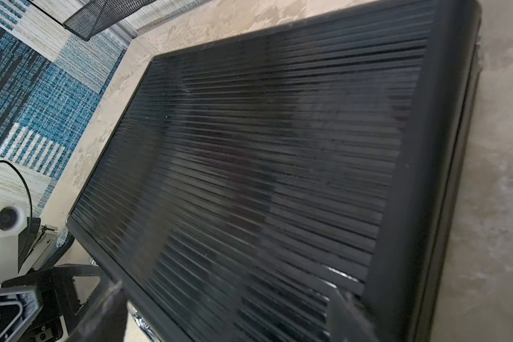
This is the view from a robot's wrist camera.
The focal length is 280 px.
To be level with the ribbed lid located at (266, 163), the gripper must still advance 8 cm.
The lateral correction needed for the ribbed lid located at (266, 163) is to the right.
